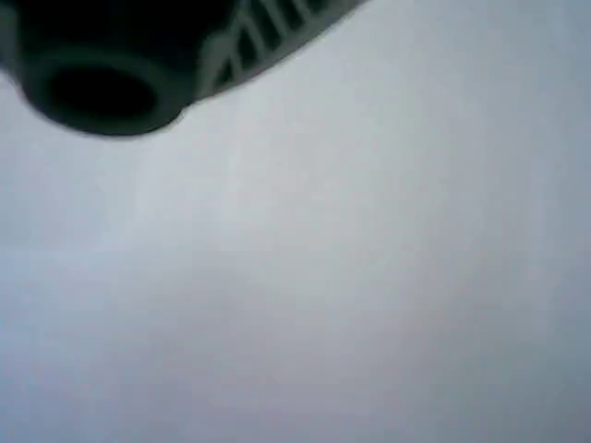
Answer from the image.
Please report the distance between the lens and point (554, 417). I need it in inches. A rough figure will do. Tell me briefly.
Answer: Point (554, 417) lies at roughly 8 in from the camera.
